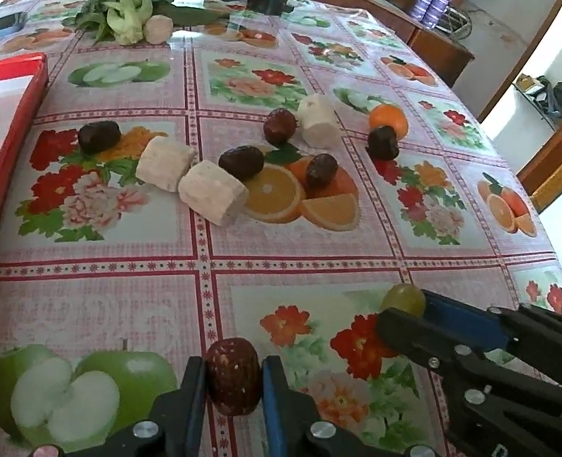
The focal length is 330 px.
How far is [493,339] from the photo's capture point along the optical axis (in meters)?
0.13

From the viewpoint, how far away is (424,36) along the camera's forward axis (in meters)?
1.16

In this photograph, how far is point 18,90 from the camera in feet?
0.61

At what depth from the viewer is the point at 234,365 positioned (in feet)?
0.34

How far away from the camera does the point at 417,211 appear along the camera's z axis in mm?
233

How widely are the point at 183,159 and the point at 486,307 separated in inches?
8.75

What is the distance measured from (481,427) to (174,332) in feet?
0.40

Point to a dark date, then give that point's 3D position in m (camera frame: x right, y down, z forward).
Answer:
[233, 376], at (-0.015, 0.049, 0.102)

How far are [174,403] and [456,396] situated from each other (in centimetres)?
9.4

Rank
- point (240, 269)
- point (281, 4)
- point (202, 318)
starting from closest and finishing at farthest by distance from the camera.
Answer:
1. point (202, 318)
2. point (240, 269)
3. point (281, 4)

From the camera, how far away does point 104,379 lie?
0.11 m

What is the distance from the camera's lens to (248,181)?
0.19 m

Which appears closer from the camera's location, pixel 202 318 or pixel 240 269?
pixel 202 318

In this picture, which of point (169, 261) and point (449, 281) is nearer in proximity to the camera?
point (169, 261)

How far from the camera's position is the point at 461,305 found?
0.14 m

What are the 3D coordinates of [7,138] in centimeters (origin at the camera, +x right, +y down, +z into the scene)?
(-13.8, -5.5, 12.4)

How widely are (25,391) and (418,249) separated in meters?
0.23

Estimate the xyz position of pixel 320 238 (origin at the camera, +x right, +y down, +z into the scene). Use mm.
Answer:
(22, 5, 186)
